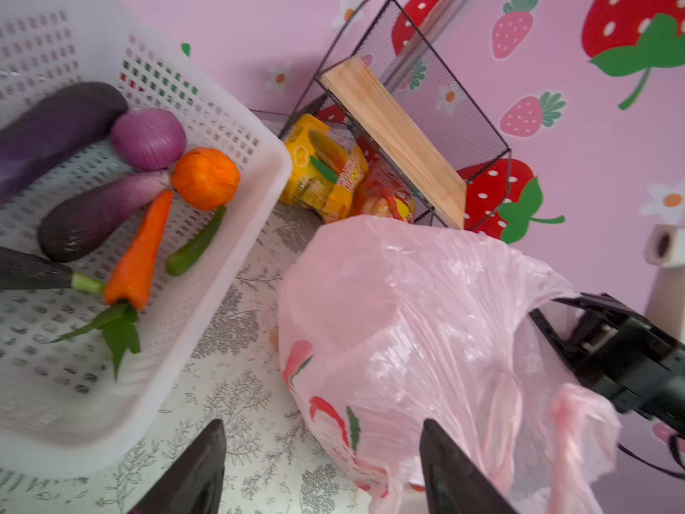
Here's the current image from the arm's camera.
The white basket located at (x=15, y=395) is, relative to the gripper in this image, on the left.
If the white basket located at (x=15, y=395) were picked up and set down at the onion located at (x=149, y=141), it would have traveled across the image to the right.
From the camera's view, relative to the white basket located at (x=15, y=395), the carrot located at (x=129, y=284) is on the right.
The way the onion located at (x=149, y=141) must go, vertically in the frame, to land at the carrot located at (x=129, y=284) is down.
